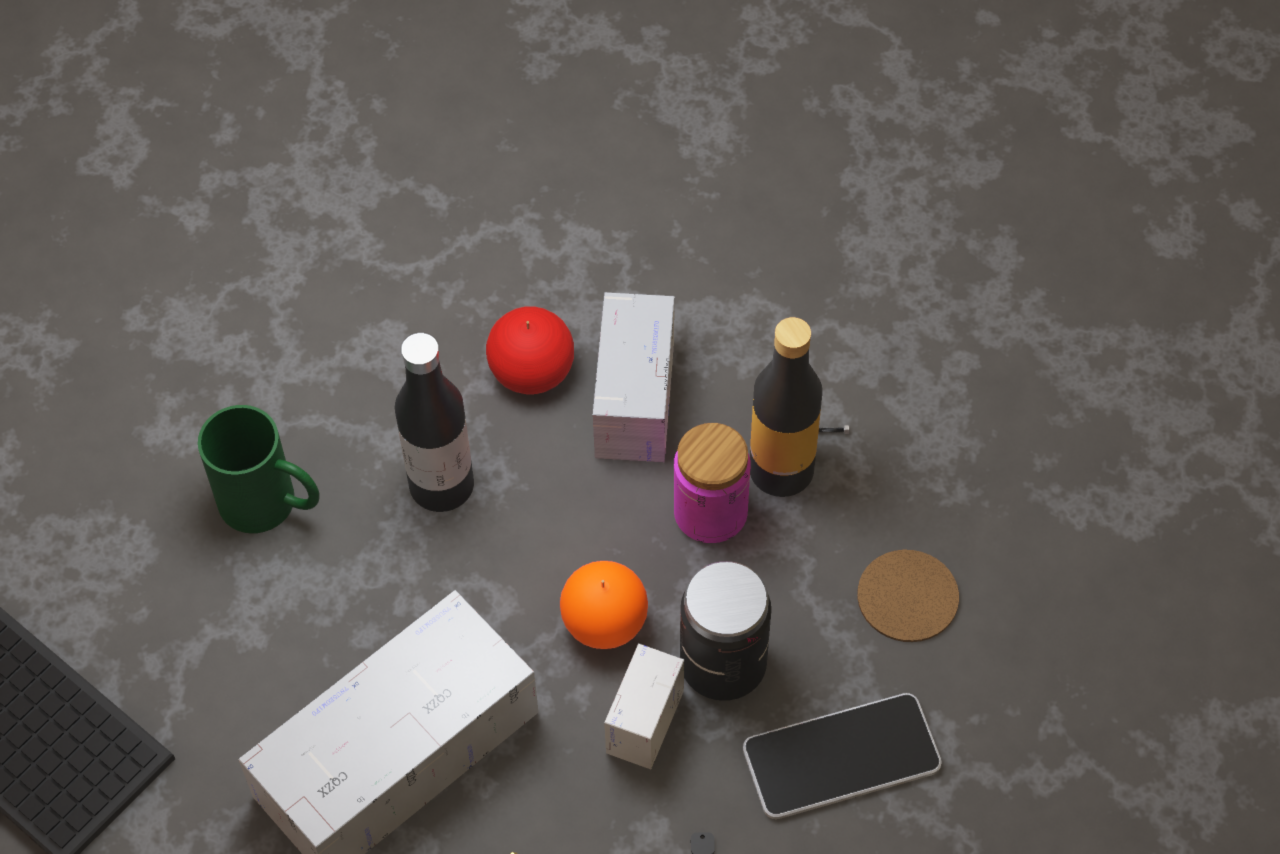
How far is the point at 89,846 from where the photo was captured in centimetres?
205.8

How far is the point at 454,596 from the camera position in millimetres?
2080

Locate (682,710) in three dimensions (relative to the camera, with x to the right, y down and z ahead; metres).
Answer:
(0.037, 0.247, 2.117)

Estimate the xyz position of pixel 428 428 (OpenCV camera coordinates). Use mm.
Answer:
(-182, 1, 2096)

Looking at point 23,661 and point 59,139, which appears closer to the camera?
point 23,661

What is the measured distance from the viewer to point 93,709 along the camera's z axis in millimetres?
2104

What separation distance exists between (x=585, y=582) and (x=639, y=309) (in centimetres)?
27.9

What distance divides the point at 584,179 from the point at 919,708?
2.123 ft

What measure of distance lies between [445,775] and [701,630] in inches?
10.00

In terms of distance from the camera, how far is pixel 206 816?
6.795 ft

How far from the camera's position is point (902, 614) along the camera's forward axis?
2.158m

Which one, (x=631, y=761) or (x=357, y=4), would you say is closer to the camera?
(x=631, y=761)

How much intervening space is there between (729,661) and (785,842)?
16.1 cm

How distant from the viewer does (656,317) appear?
7.318ft

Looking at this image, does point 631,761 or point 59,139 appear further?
point 59,139

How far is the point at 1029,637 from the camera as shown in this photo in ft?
7.054

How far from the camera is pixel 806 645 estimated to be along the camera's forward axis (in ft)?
7.047

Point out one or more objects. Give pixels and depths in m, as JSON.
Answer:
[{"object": "jar", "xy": [725, 630], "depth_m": 2.013}, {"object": "bottle", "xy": [786, 414], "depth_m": 2.102}]
